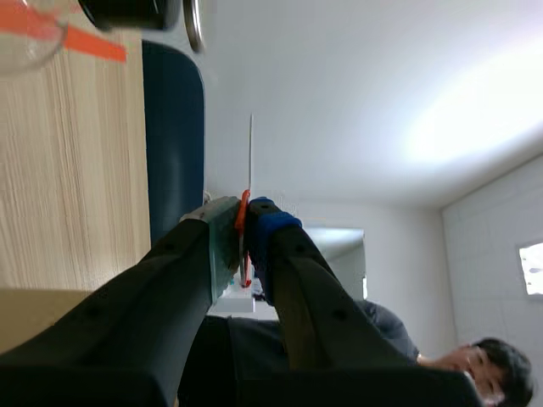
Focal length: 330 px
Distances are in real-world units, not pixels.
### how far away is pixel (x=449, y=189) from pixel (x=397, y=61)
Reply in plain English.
roughly 1.44 m

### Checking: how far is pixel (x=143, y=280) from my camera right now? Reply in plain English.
Its depth is about 0.07 m.

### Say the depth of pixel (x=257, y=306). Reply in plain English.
It's roughly 2.47 m from the lens.

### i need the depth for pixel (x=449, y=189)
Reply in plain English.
About 2.40 m.

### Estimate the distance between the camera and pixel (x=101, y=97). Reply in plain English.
It's roughly 0.36 m from the lens.

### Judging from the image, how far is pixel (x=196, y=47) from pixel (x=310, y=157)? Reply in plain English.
roughly 1.99 m

